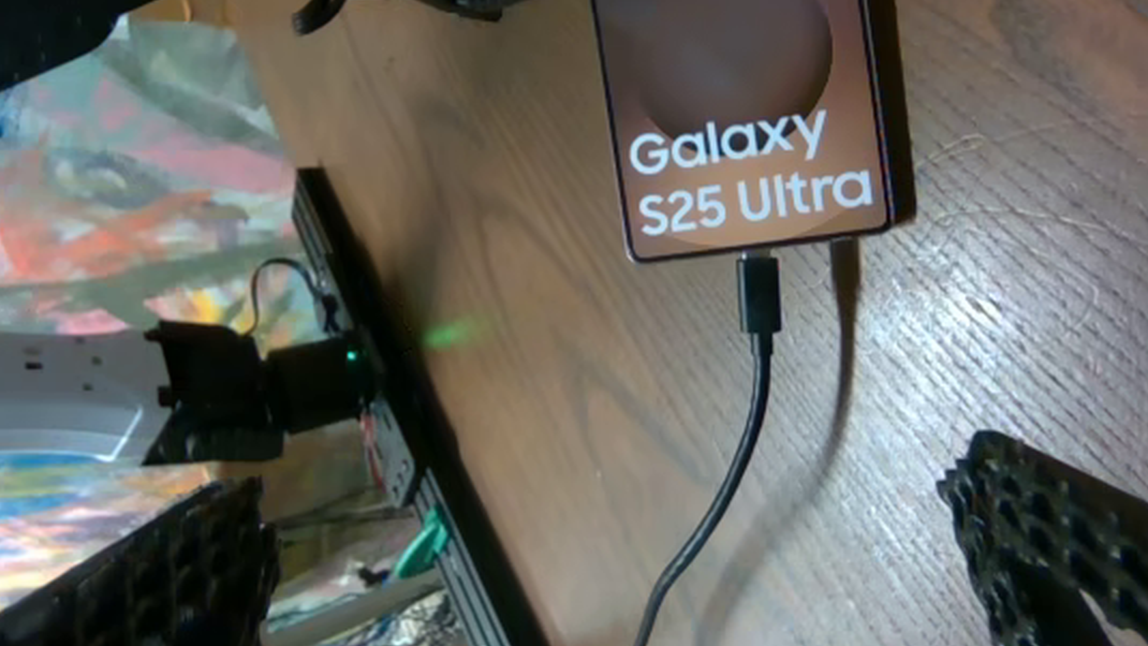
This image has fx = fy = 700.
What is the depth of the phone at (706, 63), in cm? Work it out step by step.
Actual size ≈ 8.6 cm
Endpoints: (604, 76), (896, 40)
Size in pixels = √((896 - 604)² + (76 - 40)²) = 294 px
Distance = focal length · actual size / size in pixels = 700 · 8.6 / 294 = 20.5 cm
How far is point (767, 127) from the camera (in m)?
0.202
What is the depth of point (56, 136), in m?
0.868
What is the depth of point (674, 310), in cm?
27.4
